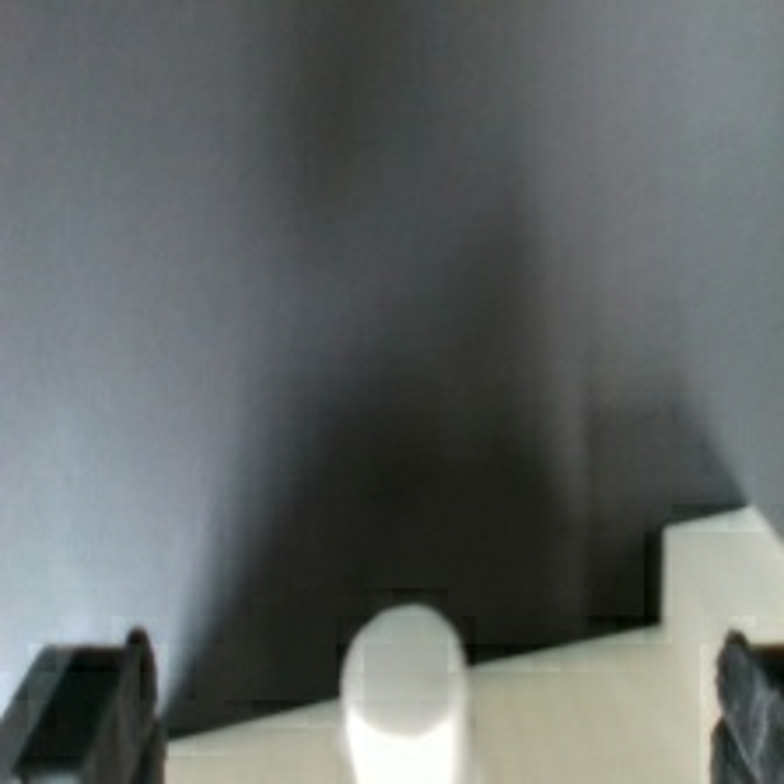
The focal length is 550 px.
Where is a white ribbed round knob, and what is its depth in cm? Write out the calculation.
Location: (404, 691)
Edges: (344, 694), (467, 694)
Size in the image = 467 − 344 = 123 px
Physical size ≈ 2.0 cm
Distance = focal length × physical size / size in the image = 550 × 2.0 / 123 = 8.9 cm
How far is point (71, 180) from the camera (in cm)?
10.2
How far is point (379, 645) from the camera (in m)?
0.096
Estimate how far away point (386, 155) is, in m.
0.104
